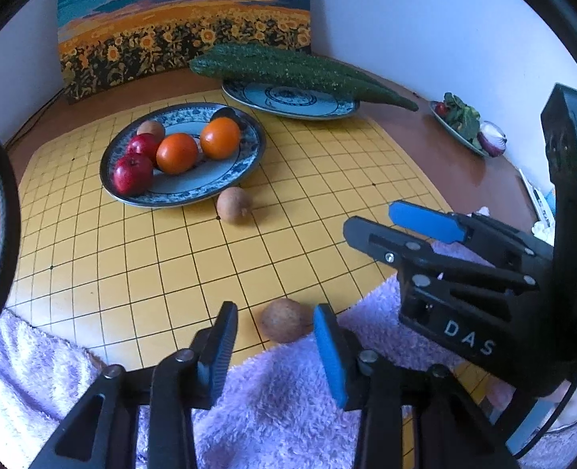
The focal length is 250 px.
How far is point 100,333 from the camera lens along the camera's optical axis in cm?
10.7

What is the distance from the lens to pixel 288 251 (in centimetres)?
16.2

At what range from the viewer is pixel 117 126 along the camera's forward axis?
0.21m

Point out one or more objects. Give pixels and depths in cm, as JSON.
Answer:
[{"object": "oval blue-and-white fruit plate", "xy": [188, 181], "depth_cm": 17.5}]

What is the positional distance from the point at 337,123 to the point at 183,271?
9.30 inches

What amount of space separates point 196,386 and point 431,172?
30.9 cm

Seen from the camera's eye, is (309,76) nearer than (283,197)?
No

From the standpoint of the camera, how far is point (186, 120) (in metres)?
0.22

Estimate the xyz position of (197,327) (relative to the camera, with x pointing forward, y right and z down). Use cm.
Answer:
(12.4, -5.1, 5.2)

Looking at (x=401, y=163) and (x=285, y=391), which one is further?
(x=401, y=163)

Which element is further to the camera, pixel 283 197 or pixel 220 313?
pixel 283 197

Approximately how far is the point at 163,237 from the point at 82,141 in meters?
0.20

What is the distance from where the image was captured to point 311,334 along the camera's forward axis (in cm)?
12.4

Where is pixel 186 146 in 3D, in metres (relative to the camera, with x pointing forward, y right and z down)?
(0.163, -0.075, -0.067)

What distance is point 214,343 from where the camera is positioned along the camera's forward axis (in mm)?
82

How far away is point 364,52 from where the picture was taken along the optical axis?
434 millimetres

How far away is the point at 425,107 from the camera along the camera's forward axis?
0.41 m

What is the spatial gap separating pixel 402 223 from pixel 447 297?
0.11 metres
